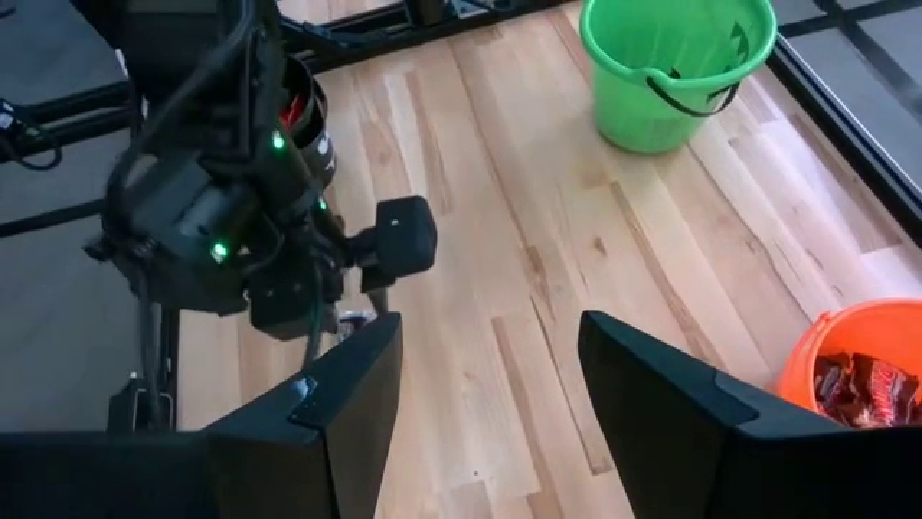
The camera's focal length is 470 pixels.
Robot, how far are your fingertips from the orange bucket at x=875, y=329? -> 36.1 cm
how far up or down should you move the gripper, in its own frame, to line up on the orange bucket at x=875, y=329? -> 10.8 cm down
